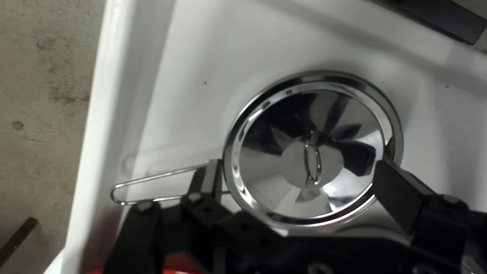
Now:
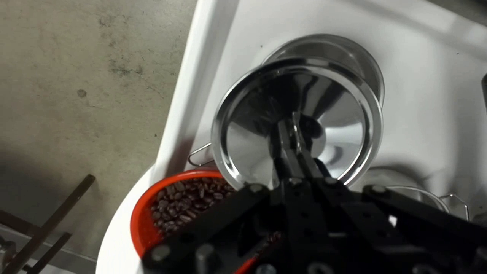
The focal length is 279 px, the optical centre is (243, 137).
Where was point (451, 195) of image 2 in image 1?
hidden
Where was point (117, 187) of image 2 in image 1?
[65, 229]
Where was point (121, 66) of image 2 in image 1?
[65, 94]
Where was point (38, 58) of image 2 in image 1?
out of view
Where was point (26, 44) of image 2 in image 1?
out of view
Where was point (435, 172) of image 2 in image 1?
hidden
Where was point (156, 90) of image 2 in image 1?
hidden
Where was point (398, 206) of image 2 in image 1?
on the gripper
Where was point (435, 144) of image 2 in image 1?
hidden
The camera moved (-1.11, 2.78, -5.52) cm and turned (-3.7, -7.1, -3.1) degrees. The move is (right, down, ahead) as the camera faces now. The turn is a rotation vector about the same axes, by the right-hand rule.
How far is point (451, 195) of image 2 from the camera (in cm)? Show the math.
Same point in image 1: hidden, so can't triangulate
Depth by eye ~ 26.4 cm
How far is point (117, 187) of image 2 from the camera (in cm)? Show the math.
Same point in image 1: (65, 229)
Lens distortion: small
Corrected for the turn = (65, 229) rotated by (3.7, 7.1, 3.1) degrees = (109, 196)
Disparity in y = 196 - 187 = 9 px, too small to triangulate
Depth by eye ~ 130.7 cm
